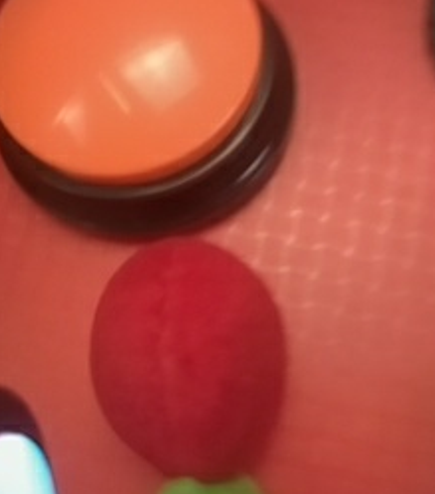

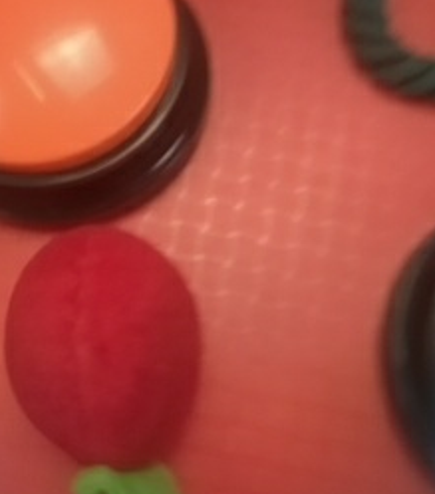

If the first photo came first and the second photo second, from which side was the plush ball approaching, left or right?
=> right
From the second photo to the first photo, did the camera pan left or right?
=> left
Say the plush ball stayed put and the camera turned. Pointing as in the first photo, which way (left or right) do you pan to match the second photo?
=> right
